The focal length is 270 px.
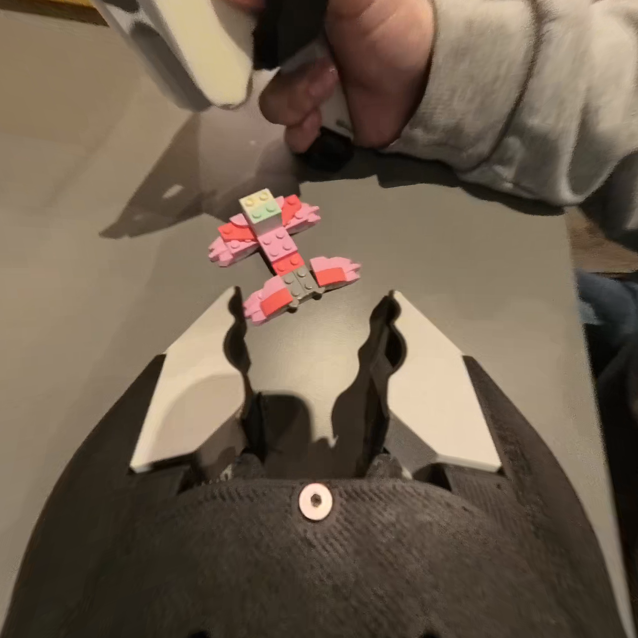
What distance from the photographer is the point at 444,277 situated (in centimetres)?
16.2

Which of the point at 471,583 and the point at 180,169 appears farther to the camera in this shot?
the point at 180,169

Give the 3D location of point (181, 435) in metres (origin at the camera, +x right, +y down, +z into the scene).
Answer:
(-0.034, 0.028, 0.065)

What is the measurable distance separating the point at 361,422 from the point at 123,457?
103 mm

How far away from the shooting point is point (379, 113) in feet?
0.502

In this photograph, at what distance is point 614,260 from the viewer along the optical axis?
3.115 ft

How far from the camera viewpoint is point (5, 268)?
0.147 m

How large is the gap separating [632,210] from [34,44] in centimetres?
42.2

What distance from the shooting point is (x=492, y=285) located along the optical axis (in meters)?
0.163

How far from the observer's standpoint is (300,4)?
0.089 meters

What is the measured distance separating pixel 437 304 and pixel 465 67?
0.391 ft

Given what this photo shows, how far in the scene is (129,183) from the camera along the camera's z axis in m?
0.166

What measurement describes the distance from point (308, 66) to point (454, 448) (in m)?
0.166

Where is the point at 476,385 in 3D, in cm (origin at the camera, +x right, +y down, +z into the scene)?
(4.7, 2.0, 7.9)

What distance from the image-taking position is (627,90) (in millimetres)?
137

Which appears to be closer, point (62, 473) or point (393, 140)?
point (62, 473)
